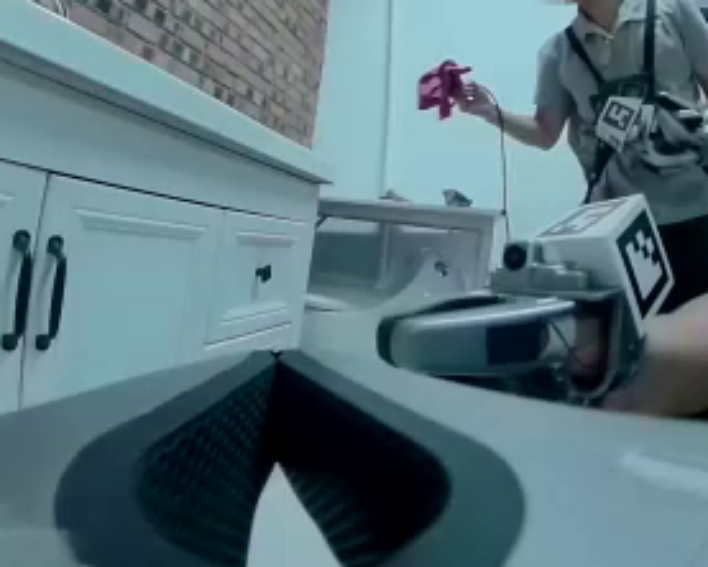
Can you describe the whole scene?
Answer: White cabinets with dark handles stand on the left below a brick-patterned wall. On the right, a person in a grey shirt with dark straps holds up a crumpled pink item, and a second device with black-and-white square markers is nearby. The camera's own gripper, with dark ribbed pads, fills the bottom of the view.
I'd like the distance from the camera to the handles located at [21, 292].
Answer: 30.2 cm
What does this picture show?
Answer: It shows a gripper's view of a room with white cabinets, a brick-patterned wall, and a person holding up something pink.
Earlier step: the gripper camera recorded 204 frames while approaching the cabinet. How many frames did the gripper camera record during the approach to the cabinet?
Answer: 204 frames
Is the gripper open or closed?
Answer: The gripper looks closed, with its fingertips meeting.
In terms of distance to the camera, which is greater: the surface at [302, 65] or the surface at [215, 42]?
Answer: The surface at [302, 65]
